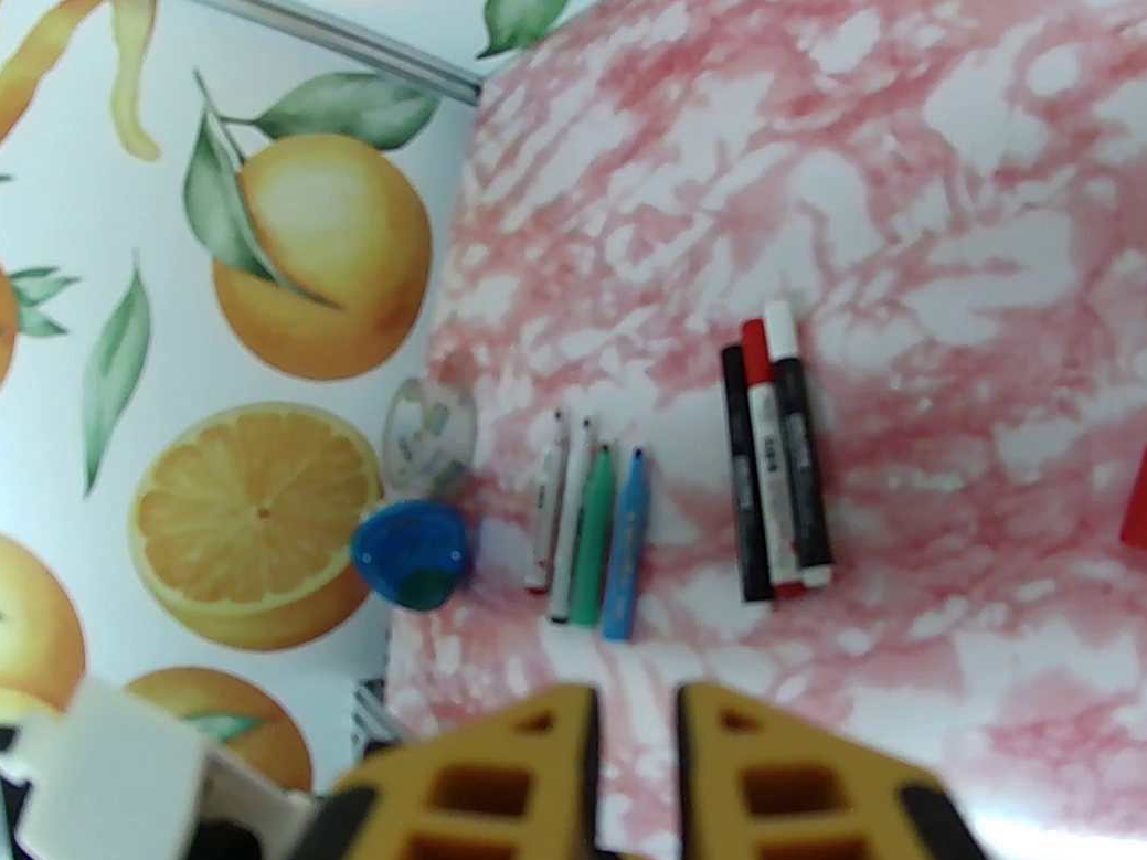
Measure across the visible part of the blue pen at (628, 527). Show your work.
Physical size ≈ 11.8 cm
Endpoints: (614, 641), (639, 448)
Size in pixels = √((639 − 614)² + (641 − 448)²) = 195 px
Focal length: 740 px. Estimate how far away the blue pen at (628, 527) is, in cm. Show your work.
Distance from the camera = focal length × physical size ÷ size in pixels = 740 × 11.8 ÷ 195 = 44.8 cm
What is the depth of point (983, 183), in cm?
30.6
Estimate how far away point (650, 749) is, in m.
0.384
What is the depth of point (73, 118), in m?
0.556
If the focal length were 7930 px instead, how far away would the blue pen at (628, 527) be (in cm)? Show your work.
Distance from the camera = focal length × physical size ÷ size in pixels = 7930 × 11.8 ÷ 195 = 479.9 cm
